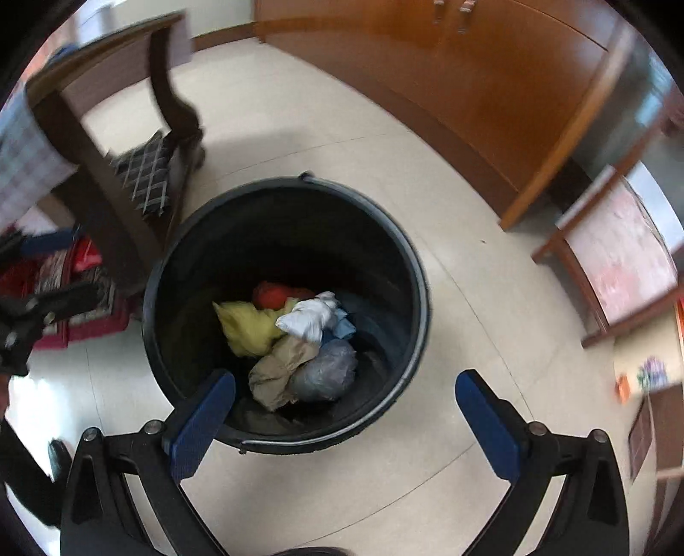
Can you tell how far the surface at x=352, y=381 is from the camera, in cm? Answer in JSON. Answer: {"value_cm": 31.3}
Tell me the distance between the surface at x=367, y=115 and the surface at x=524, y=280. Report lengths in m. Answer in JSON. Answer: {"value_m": 0.704}
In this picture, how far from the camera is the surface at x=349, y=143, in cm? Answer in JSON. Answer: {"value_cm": 65.0}
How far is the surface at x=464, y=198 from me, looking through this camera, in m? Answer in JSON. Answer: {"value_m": 0.603}
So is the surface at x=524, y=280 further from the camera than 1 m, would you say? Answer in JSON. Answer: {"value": false}
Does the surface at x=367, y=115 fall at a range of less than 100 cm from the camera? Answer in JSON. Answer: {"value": true}
